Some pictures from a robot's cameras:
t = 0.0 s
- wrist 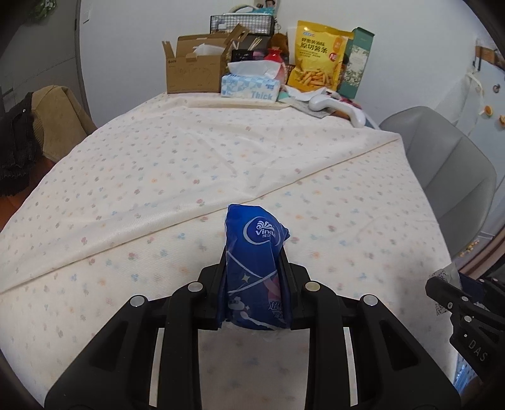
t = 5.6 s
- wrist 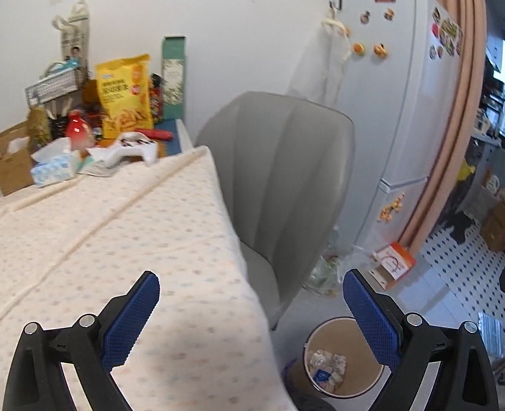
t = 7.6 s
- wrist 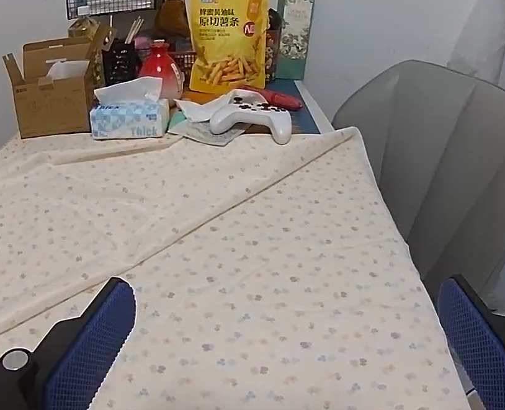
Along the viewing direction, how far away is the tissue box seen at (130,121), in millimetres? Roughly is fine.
650 millimeters
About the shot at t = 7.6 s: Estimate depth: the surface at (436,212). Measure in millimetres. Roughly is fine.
702 millimeters
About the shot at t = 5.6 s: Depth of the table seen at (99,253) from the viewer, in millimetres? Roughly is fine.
302 millimeters
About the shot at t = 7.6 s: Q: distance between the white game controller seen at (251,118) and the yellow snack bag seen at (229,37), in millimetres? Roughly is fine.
283 millimeters
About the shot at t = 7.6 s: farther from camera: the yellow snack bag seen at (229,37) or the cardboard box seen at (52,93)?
the yellow snack bag
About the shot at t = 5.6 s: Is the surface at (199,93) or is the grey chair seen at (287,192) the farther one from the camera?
the surface at (199,93)
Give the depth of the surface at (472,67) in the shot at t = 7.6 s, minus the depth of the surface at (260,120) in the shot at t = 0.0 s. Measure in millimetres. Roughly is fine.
706 millimeters
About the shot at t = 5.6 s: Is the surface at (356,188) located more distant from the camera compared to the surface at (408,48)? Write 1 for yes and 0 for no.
1
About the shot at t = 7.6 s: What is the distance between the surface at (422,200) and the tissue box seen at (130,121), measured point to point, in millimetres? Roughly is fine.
596 millimeters
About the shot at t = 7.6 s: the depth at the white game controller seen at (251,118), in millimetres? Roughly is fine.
696 millimeters
